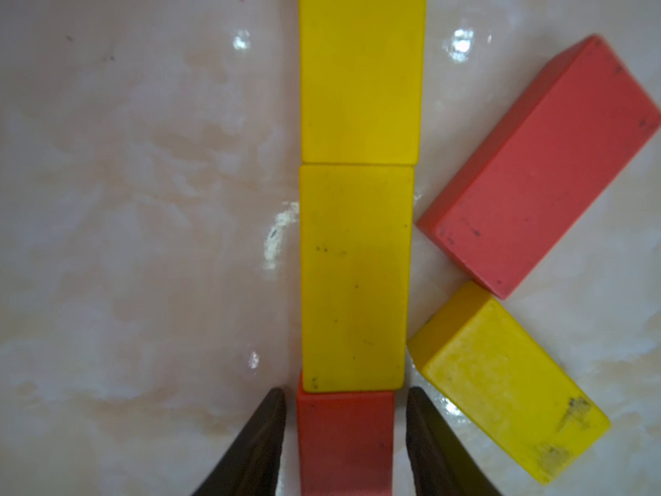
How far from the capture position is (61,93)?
82 mm

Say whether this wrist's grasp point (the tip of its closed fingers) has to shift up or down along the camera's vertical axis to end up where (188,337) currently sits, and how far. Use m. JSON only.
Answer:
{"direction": "up", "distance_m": 0.021}

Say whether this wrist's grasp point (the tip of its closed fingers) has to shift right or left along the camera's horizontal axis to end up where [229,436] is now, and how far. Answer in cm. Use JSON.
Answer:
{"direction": "left", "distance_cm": 4.2}

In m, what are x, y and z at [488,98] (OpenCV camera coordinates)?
(0.047, -0.042, 0.079)

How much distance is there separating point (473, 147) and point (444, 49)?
0.027 meters

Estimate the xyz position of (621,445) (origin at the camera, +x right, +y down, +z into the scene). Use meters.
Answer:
(0.114, 0.072, 0.102)

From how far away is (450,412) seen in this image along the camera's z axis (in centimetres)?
10.1

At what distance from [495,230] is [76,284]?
12.7 centimetres

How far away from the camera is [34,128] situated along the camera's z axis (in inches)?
3.31

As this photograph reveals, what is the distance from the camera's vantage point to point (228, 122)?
0.269ft

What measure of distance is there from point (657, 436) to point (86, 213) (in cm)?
21.6

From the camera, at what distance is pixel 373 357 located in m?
0.080

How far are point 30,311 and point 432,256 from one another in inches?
5.09

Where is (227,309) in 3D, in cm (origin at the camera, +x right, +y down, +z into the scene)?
(-3.3, 1.9, 9.3)

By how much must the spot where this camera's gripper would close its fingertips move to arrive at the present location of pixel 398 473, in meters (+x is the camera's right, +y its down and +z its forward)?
(0.020, 0.032, 0.011)

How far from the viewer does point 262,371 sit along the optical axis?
0.097 m

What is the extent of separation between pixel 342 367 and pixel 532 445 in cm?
6.8

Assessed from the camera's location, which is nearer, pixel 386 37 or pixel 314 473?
pixel 386 37

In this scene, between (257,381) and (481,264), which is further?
(257,381)

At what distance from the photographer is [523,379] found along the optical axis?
8.2cm

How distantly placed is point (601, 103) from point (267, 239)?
3.84 inches

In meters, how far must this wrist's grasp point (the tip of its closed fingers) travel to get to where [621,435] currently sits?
0.108

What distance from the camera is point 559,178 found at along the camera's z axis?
2.75 inches

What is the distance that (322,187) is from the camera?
0.233ft
